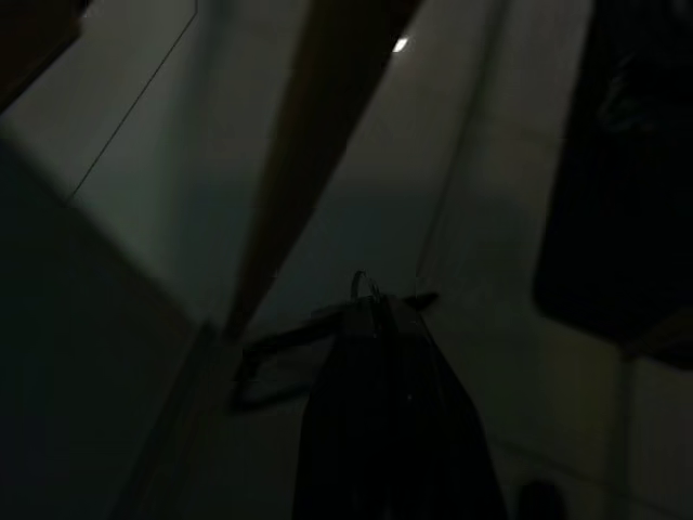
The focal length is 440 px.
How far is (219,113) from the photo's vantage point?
841mm

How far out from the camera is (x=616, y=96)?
88.1 cm

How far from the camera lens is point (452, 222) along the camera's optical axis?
32.55 inches

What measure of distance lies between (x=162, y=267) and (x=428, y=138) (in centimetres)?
56.1

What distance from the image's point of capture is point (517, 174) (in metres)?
0.878

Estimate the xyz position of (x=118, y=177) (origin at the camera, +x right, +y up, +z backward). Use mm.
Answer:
(-414, 153, -776)

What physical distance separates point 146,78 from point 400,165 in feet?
1.724

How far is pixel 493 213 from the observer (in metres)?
0.843

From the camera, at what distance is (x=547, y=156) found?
0.902m

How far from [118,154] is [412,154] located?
553 mm

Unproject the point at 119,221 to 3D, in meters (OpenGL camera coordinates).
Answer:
(-0.397, 0.071, -0.750)

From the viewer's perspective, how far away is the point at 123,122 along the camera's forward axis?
0.809m

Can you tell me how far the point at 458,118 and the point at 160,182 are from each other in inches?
23.77

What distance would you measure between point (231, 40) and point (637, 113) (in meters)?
0.869

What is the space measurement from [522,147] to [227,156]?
1.961ft

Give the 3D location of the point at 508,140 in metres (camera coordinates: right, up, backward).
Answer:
(0.335, 0.254, -0.902)

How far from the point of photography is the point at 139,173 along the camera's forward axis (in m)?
0.783

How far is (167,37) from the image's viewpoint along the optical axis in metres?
0.876
